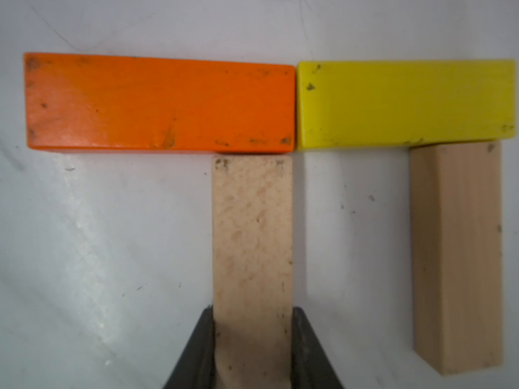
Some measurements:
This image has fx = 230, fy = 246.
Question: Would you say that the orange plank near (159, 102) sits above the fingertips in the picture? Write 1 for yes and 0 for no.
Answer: 1.

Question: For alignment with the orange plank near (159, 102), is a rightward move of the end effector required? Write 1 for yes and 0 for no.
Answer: 0

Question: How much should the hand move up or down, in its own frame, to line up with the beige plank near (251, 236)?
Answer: You'd move 1.4 inches up.

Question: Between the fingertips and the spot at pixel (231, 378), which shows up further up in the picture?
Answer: The fingertips are further up in the picture.

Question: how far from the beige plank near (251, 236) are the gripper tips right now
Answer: Looks like 1.5 inches.

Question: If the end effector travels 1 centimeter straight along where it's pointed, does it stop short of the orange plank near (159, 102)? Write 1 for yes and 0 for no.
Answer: 1

